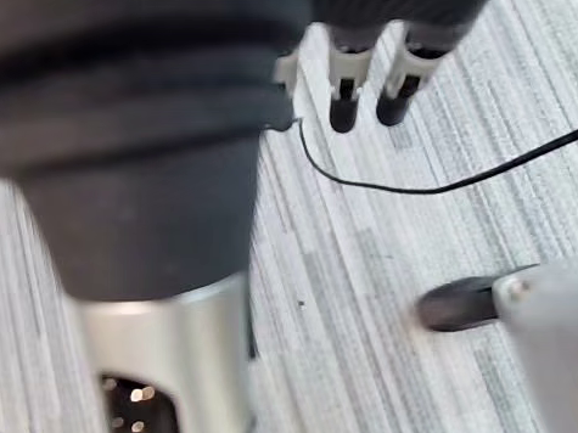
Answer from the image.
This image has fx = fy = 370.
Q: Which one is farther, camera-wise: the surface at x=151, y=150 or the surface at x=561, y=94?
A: surface at x=561, y=94
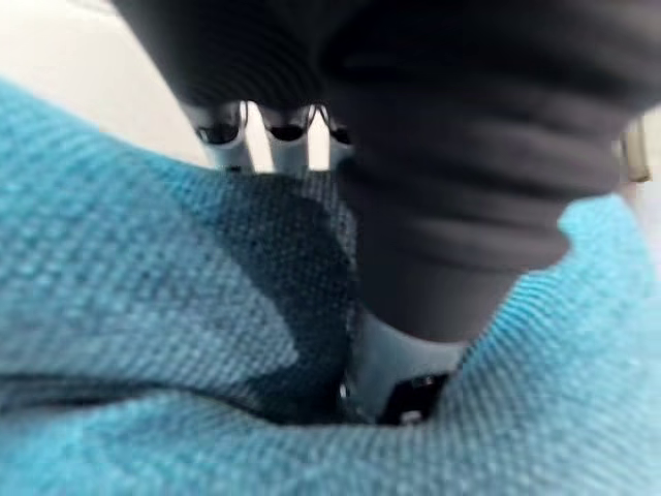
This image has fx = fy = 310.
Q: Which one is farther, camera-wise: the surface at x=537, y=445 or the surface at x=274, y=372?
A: surface at x=274, y=372
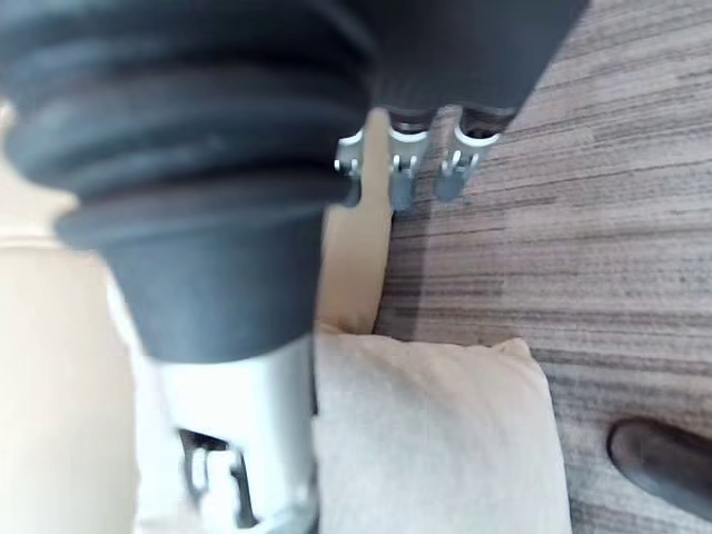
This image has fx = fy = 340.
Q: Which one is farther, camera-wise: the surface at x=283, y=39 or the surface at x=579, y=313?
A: surface at x=579, y=313
